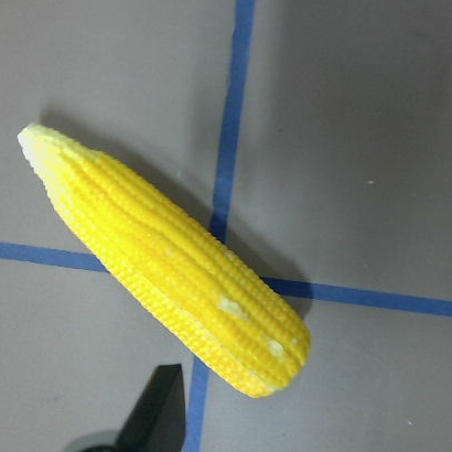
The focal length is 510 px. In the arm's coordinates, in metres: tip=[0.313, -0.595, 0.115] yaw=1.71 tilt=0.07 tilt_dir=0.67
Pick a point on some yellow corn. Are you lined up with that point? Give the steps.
Yellow corn: pixel (196, 287)
Spot straight below the gripper: (310, 246)
Gap right in the picture ≈ -0.060 m
Gap up in the picture ≈ -0.007 m
Picture right, in the arm's axes = (cos(yaw), sin(yaw)) = (cos(1.71), sin(1.71)) = (-0.139, 0.990)
Picture up, in the arm's axes = (-sin(yaw), cos(yaw)) = (-0.990, -0.139)
Move = gap right × picture right + gap up × picture up = -0.060 × (-0.139, 0.990) + (-0.007) × (-0.990, -0.139) = (0.015, -0.058) m
New position = tip + move = (0.313, -0.595) + (0.015, -0.058) = (0.328, -0.653) m
Length of the move = √(0.015² + (-0.058)²) = 0.060 m
Lined up (within 0.02 m)? 0.060 ≥ 0.02, so no
